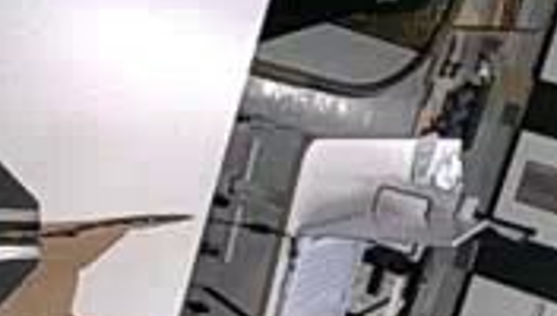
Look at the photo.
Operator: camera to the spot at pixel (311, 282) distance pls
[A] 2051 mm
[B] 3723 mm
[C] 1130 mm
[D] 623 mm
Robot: [C] 1130 mm
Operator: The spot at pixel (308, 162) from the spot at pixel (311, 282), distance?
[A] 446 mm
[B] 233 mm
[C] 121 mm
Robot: [B] 233 mm
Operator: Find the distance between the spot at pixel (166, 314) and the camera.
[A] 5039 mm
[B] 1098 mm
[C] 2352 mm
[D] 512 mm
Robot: [D] 512 mm
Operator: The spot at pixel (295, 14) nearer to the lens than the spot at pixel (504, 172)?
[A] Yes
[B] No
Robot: [A] Yes
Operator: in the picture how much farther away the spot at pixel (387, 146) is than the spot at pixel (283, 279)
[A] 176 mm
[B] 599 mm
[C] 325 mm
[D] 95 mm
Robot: [C] 325 mm
